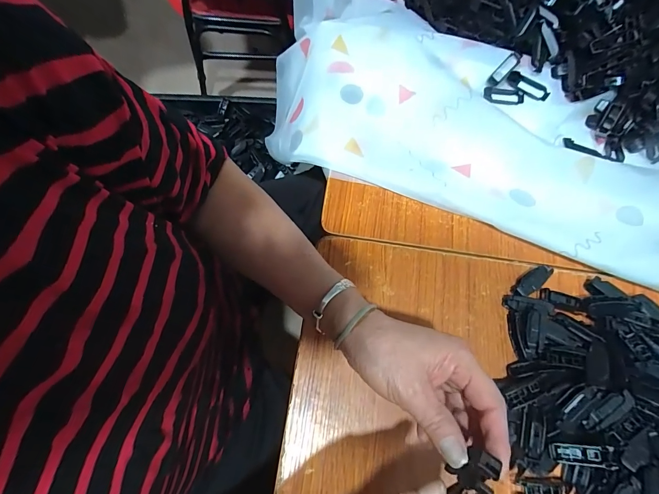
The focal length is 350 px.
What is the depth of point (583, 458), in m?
0.311
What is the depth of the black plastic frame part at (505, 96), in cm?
46.2
